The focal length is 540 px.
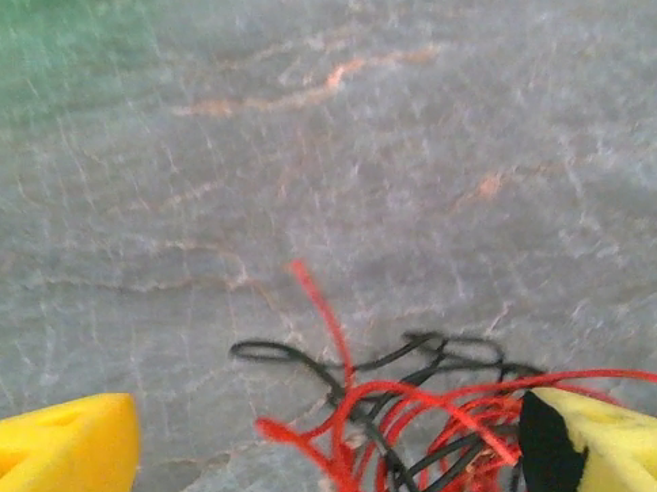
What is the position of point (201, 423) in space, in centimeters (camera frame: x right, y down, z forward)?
(-5.5, 7.7, 23.3)

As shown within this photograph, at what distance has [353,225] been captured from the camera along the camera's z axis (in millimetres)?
286

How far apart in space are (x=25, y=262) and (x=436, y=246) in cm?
20.5

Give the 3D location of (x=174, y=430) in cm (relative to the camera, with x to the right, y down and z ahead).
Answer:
(-6.6, 7.9, 23.0)

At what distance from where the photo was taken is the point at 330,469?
0.24 m

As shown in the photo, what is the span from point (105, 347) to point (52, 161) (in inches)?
3.89

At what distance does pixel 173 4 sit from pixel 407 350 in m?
0.24

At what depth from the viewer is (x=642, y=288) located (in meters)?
0.32

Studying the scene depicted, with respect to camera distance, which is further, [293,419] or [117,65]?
[117,65]

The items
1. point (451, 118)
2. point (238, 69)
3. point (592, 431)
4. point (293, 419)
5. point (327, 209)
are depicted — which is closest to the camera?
point (592, 431)

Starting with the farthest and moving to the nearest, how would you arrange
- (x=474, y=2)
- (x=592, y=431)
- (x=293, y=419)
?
(x=474, y=2) > (x=293, y=419) > (x=592, y=431)

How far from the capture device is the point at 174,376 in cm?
23.7

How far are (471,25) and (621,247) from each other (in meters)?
0.18

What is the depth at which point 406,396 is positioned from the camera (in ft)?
0.84

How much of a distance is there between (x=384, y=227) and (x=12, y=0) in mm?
246

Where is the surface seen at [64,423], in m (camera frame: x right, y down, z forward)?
(-0.039, 0.027, 0.080)

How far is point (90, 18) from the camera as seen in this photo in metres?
0.30

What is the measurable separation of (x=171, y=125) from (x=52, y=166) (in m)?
0.06

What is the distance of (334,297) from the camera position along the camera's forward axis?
26.9 cm

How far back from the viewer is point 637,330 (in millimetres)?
303

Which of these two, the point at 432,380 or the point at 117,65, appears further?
the point at 117,65

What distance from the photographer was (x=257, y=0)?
0.33 m

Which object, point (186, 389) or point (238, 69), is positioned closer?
point (186, 389)
